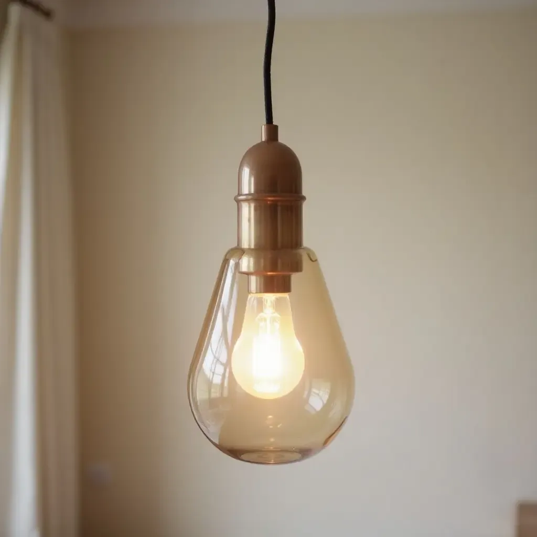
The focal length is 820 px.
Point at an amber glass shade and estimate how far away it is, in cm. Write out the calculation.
Position in the image: (270, 367)
Edges: (250, 251), (271, 462)
Apparent size = √((271 − 250)² + (462 − 251)²) = 212 px
Physical size ≈ 16.9 cm
Distance = focal length × physical size ÷ apparent size = 820 × 16.9 ÷ 212 = 65.4 cm
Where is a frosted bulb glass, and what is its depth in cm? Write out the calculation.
Position in the image: (268, 349)
Edges: (268, 294), (268, 398)
Apparent size = 398 − 294 = 104 px
Physical size ≈ 8.3 cm
Distance = focal length × physical size ÷ apparent size = 820 × 8.3 ÷ 104 = 65.4 cm
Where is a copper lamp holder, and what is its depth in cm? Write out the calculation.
Position in the image: (270, 214)
Edges: (270, 124), (270, 291)
Apparent size = 291 − 124 = 167 px
Physical size ≈ 13.5 cm
Distance = focal length × physical size ÷ apparent size = 820 × 13.5 ÷ 167 = 66.3 cm
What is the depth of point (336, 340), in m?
0.666
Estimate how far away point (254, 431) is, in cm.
64.5
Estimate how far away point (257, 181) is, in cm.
66.0
